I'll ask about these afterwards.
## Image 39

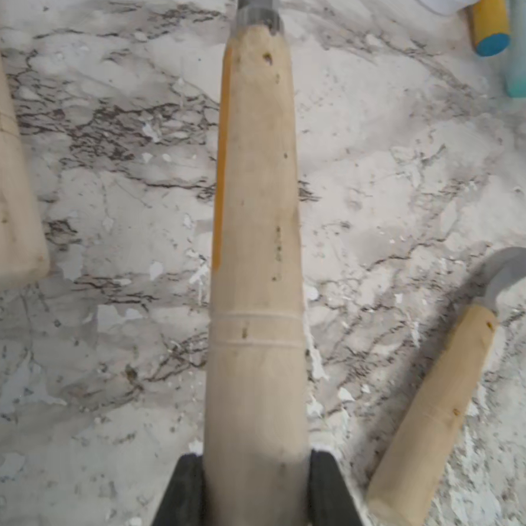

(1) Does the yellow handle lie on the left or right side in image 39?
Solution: right
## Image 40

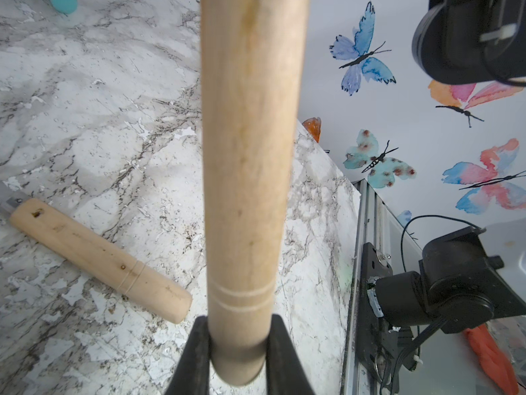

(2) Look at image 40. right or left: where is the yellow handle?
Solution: left
